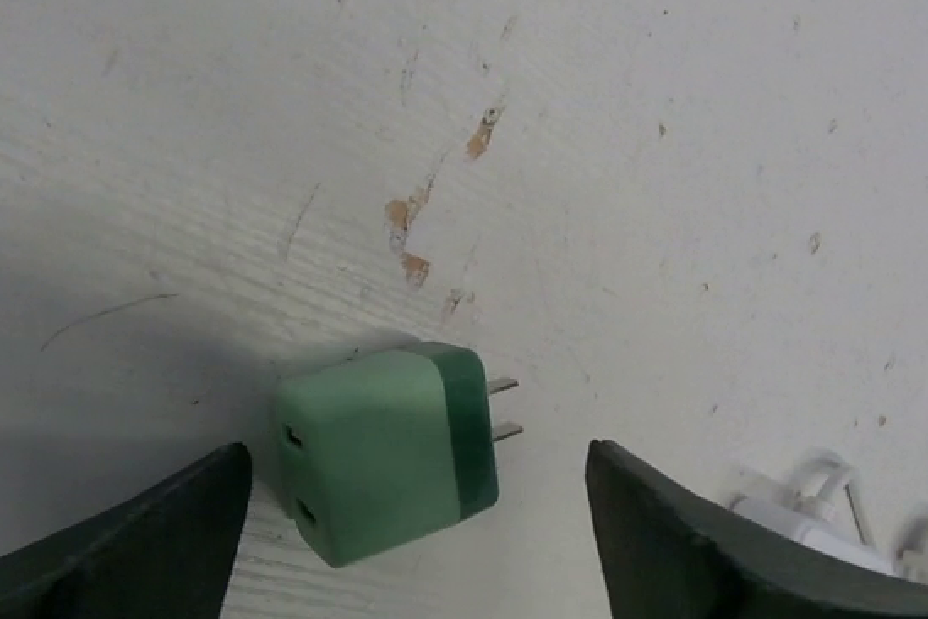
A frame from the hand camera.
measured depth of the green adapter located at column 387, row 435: 14.0 centimetres
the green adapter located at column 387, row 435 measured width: 4.9 centimetres
